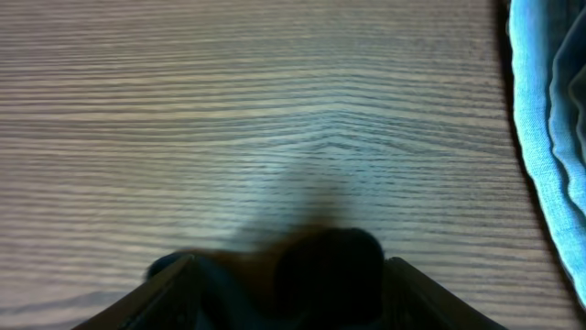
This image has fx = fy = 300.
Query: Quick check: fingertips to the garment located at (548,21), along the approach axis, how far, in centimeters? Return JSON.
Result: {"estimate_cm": 8.1}
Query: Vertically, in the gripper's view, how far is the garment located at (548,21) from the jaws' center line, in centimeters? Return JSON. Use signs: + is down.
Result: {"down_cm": -7.4}
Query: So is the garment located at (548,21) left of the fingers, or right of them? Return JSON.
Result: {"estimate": "right"}
